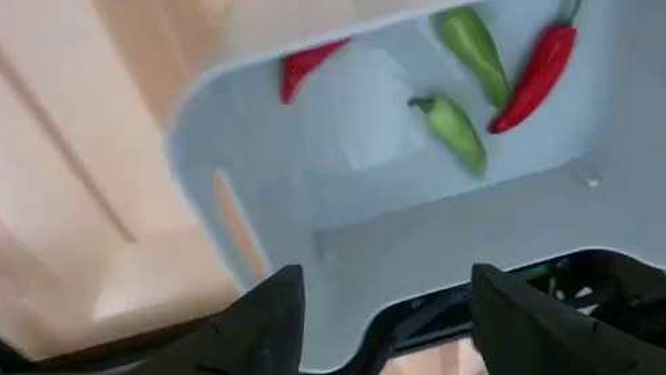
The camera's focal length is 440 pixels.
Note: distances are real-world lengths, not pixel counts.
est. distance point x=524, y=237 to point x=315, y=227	10.6 centimeters.
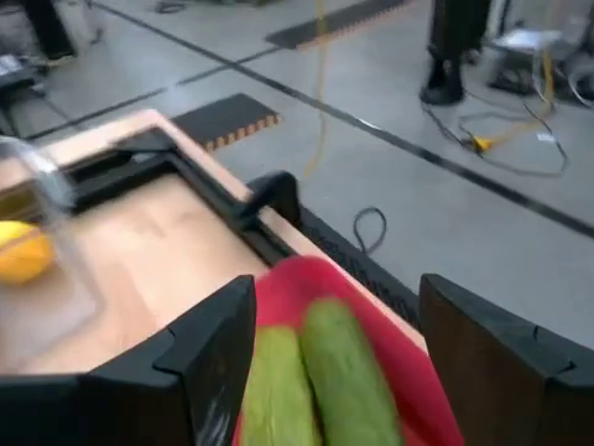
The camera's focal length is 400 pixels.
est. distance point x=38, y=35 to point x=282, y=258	331.2 centimeters.
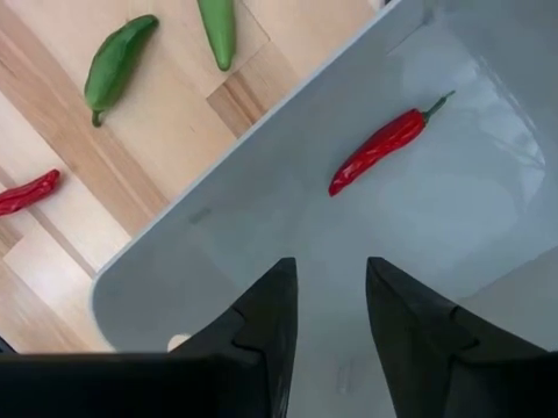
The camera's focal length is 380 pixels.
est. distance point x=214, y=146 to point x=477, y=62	12.8 centimeters.
